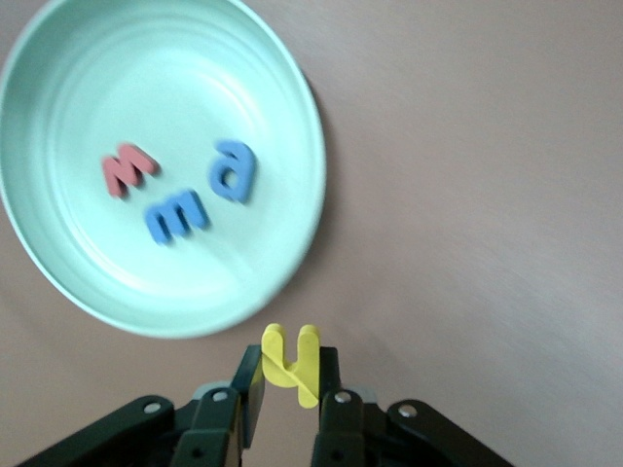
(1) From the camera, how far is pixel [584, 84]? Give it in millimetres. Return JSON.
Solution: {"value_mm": 190}
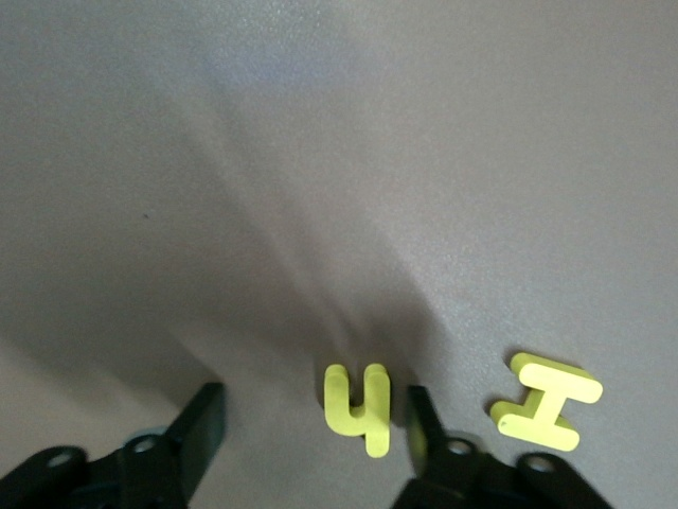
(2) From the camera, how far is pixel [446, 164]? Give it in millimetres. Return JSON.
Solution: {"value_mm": 136}
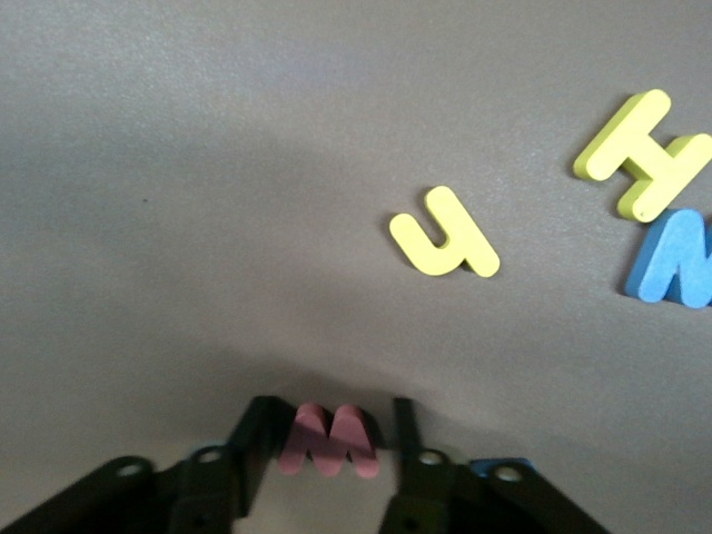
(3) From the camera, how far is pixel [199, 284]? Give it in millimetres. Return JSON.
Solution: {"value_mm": 146}
